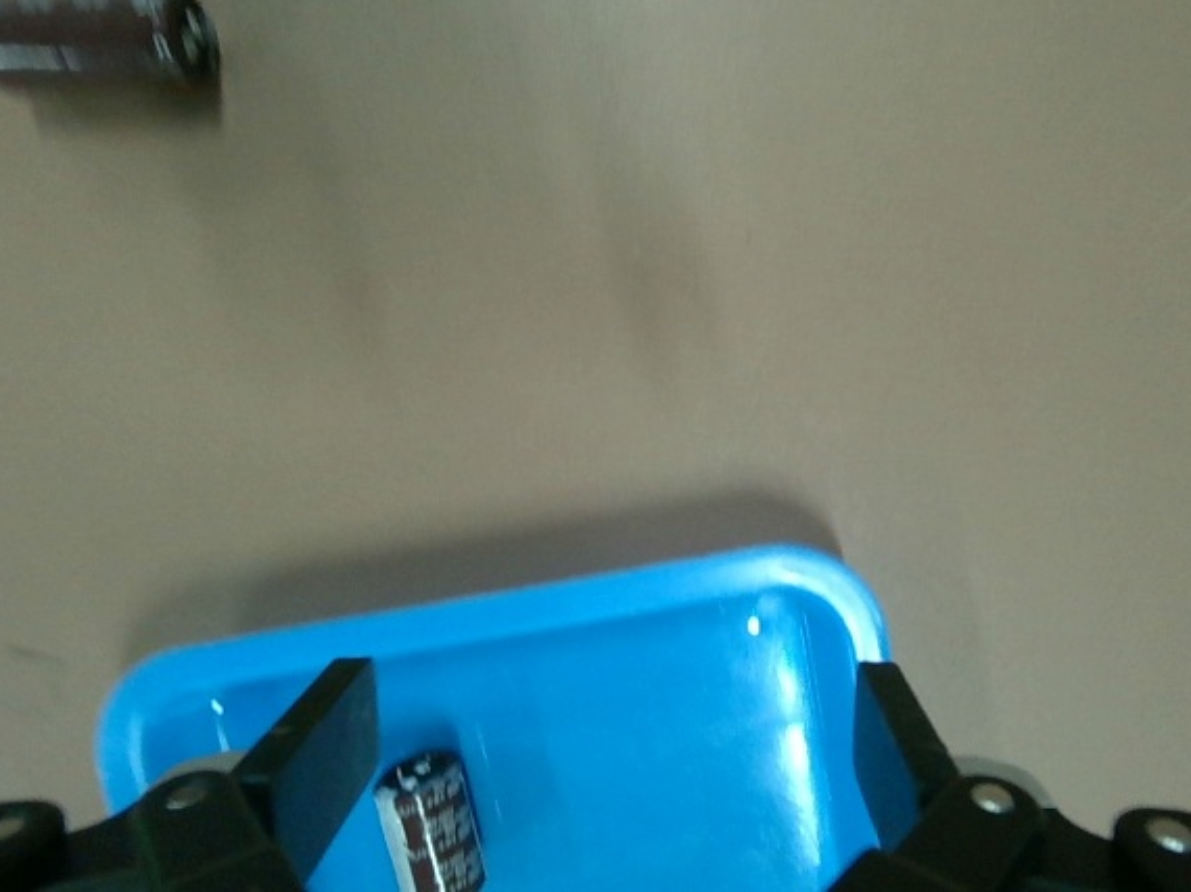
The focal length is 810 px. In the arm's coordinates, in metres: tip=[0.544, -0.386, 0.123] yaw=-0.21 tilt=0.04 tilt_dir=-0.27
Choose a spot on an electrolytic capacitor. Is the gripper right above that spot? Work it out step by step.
Electrolytic capacitor: pixel (109, 34)
Going straight down, the gripper lands at: (622, 568)
Offset right in the image: about -0.149 m
Offset up in the image: about 0.169 m
Image right, in the arm's axes = (cos(yaw), sin(yaw)) = (cos(-0.21), sin(-0.21)) = (0.978, -0.208)
Image up, in the arm's axes = (-sin(yaw), cos(yaw)) = (0.208, 0.978)
Move = offset right * image right + offset up * image up = -0.149 * (0.978, -0.208) + 0.169 * (0.208, 0.978) = (-0.111, 0.196) m
Target = tip + move = (0.544, -0.386) + (-0.111, 0.196) = (0.433, -0.190) m
Distance to move = sqrt((-0.111)^2 + 0.196^2) = 0.225 m
Lined up (within 0.02 m)? 0.225 >= 0.02, so no
